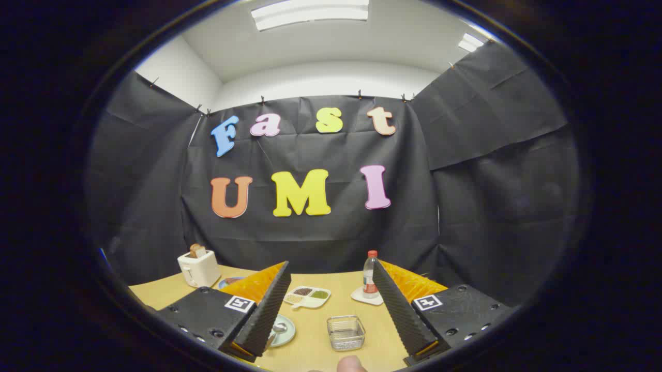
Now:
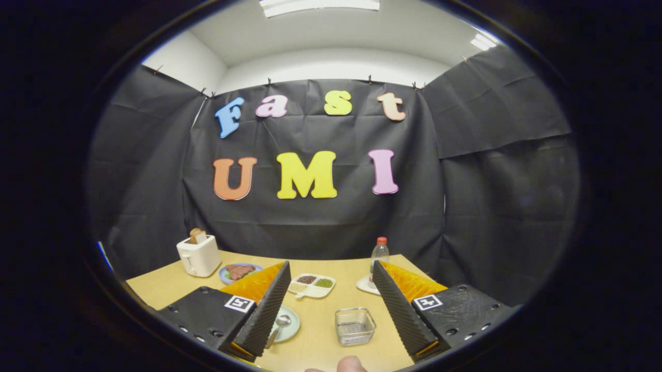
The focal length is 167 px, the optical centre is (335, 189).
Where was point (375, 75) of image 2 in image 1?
[365, 89]
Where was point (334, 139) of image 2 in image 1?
[327, 157]
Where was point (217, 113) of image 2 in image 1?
[213, 132]
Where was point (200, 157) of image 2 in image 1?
[197, 176]
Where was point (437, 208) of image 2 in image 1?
[431, 219]
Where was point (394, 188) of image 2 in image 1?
[386, 202]
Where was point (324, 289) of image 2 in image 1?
[319, 300]
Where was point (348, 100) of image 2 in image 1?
[339, 117]
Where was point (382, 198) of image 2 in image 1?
[375, 212]
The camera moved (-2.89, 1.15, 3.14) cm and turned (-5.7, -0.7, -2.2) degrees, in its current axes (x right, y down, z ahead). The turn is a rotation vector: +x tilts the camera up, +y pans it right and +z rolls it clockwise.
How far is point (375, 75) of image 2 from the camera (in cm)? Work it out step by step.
Same point in image 1: (365, 89)
Lens distortion: too large to triangulate
Depth ≈ 108.7 cm
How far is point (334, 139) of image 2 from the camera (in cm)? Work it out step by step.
Same point in image 1: (327, 157)
Lens distortion: too large to triangulate
Depth ≈ 100.0 cm
